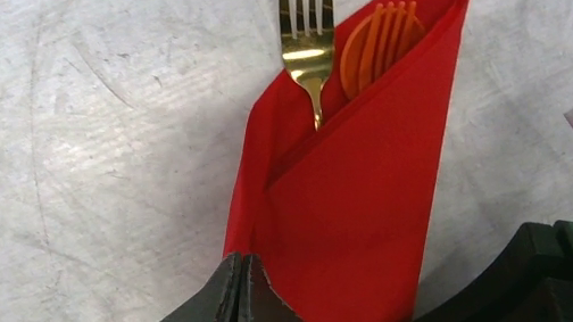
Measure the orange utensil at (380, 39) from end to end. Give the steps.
Physical span ≈ 4.5 cm
Endpoints: (341, 79), (416, 5)
Apparent span = sqrt((416 - 341)^2 + (79 - 5)^2) = 105 px
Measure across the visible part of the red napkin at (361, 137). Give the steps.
Physical span ≈ 9.1 cm
Endpoints: (250, 117), (439, 151)
Apparent span = sqrt((439 - 250)^2 + (151 - 117)^2) = 192 px
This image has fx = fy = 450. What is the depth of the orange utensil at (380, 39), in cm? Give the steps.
Distance from the camera = focal length * physical span / apparent span = 450 * 4.5 / 105 = 19.3 cm
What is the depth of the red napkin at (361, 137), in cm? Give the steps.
Distance from the camera = focal length * physical span / apparent span = 450 * 9.1 / 192 = 21.3 cm
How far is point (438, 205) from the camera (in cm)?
22.6
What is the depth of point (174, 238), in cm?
21.3
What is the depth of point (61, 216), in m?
0.20
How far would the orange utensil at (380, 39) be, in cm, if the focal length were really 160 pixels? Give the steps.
Distance from the camera = focal length * physical span / apparent span = 160 * 4.5 / 105 = 6.9 cm
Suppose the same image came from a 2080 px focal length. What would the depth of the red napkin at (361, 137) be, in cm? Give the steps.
Distance from the camera = focal length * physical span / apparent span = 2080 * 9.1 / 192 = 98.6 cm
